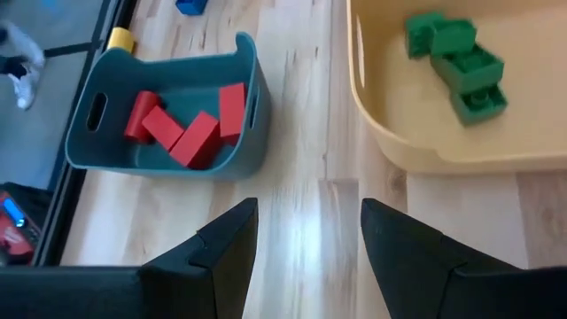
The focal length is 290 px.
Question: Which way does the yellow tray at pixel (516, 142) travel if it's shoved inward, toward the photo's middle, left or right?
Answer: Left.

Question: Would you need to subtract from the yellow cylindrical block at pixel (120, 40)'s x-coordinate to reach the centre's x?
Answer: No.

